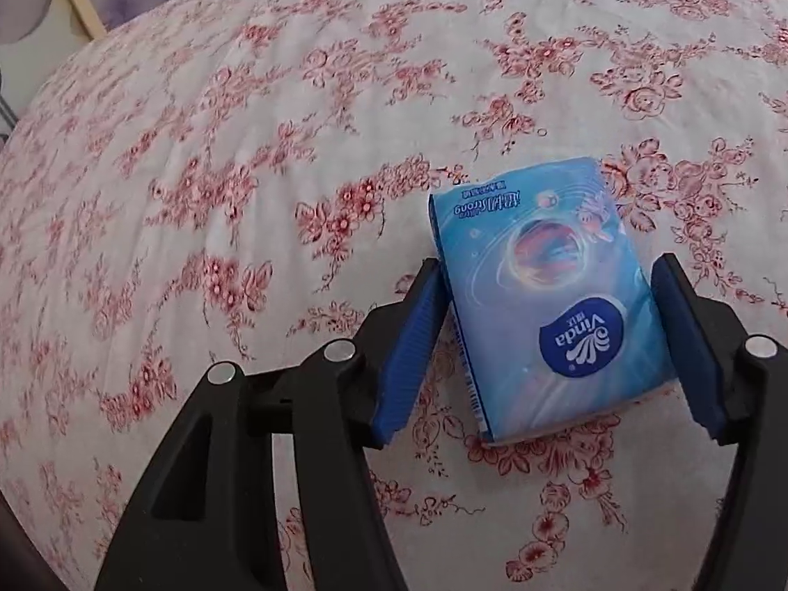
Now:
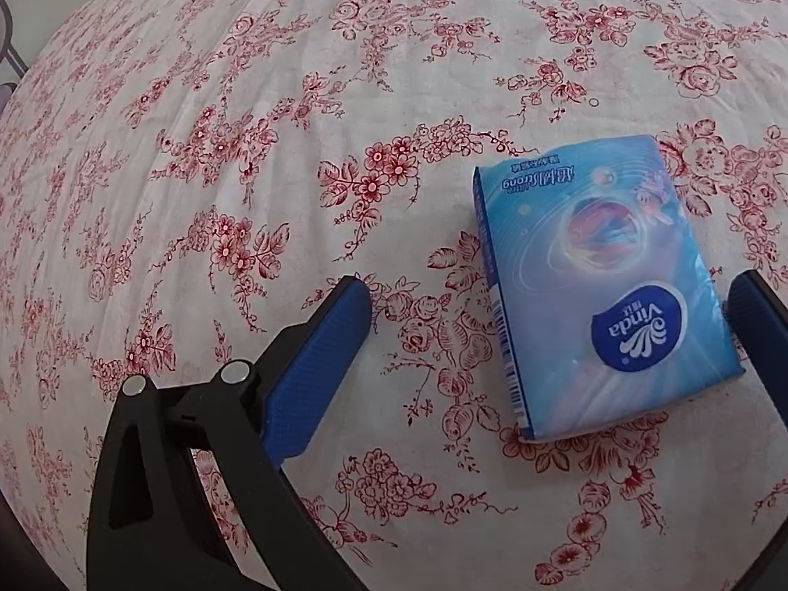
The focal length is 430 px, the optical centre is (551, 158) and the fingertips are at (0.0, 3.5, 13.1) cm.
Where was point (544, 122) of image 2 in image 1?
[495, 155]
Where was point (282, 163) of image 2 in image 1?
[264, 207]
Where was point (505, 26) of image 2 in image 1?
[460, 66]
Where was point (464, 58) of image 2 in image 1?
[423, 99]
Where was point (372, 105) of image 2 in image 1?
[341, 149]
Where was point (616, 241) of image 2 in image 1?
[559, 259]
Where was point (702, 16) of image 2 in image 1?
[649, 38]
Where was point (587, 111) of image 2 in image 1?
[535, 141]
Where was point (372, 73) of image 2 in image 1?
[340, 118]
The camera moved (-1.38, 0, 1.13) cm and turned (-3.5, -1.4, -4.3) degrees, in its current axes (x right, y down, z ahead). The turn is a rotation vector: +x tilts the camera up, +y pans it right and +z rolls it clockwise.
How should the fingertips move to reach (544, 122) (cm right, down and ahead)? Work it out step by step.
In image 1: (495, 155)
Lens distortion: small
Corrected for the turn = (495, 155) rotated by (3.5, 1.4, 4.3) degrees = (507, 125)
Shift in x = 507 - 544 = -37 px
Pixels from centre = 507 - 551 = -44 px
Depth = (focal length × move right - pixels from centre × move ahead) / shift = (430 × (-1.38) - (-44) × 1.13) / (-37) = (-593.4 - (-49.72)) / (-37) = -543.68 / (-37) = 14.7 cm
Right of the camera = (x - centre x) × depth / focal length = (544 - 551) × 14.7 / 430 = -0.2 cm
Down from the camera = (y - centre y) × depth / focal length = (122 - 158) × 14.7 / 430 = -1.2 cm
From the fingertips = (right, down, depth) - fingertips = (-0.2, -1.2, 14.7) - (0.0, 3.5, 13.1) = (-0.2, -4.7, 1.6) cm
Between the fingers? no
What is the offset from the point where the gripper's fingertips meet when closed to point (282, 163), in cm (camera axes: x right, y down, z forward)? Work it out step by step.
In image 1: (264, 207)
Lens distortion: too large to triangulate
Depth ≈ 14.1 cm
Right of the camera ≈ -10.3 cm
Down from the camera ≈ 0.2 cm
From the fingertips = (right, down, depth) - fingertips = (-10.3, 0.2, 14.1) - (0.0, 3.5, 13.1) = (-10.3, -3.3, 1.0) cm
Between the fingers? no
